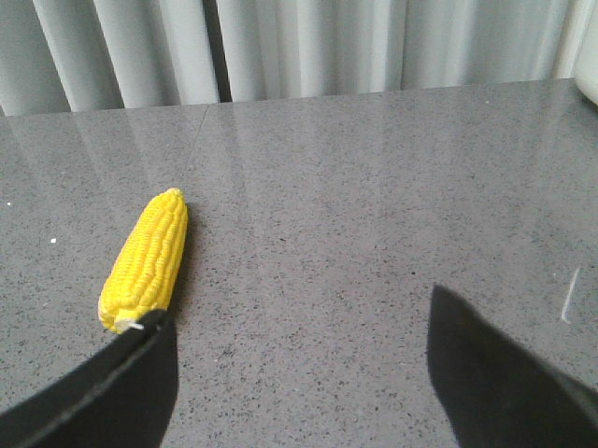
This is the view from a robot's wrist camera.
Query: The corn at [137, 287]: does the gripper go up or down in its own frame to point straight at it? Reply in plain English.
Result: The gripper should go down.
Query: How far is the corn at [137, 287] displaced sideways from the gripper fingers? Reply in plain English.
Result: Roughly 12.0 centimeters to the left.
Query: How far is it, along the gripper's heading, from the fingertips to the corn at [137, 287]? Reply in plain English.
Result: Something like 19.8 centimeters.
